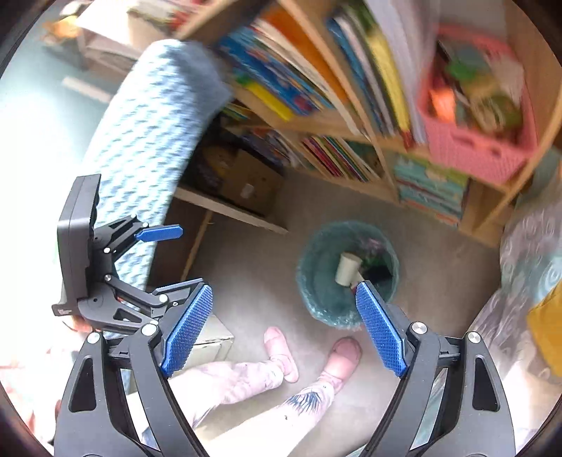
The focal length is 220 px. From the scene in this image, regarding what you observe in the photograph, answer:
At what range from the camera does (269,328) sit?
821mm

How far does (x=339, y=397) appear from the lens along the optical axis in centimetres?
58.7

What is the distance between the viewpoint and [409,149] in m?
0.326

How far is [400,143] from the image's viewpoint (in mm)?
341

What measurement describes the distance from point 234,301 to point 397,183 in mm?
847

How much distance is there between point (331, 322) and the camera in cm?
44.1

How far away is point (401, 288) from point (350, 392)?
0.412m

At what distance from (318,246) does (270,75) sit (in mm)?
423

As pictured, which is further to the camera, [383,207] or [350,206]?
[350,206]

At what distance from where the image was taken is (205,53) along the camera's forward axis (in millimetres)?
253

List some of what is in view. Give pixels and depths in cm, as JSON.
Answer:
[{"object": "cup", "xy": [347, 269], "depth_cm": 61.3}, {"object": "bin", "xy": [316, 281], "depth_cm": 55.6}]

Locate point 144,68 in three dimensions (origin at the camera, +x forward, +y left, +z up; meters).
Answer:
(0.224, 0.230, 0.267)

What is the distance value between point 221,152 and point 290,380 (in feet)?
2.995

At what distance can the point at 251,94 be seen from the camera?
1.443 feet

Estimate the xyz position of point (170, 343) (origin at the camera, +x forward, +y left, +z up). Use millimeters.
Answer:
(68, 45, -45)

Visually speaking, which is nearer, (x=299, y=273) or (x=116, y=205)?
(x=116, y=205)

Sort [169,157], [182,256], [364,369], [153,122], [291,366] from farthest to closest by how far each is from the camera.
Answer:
[182,256], [291,366], [364,369], [169,157], [153,122]

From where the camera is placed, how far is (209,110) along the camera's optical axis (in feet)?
1.175
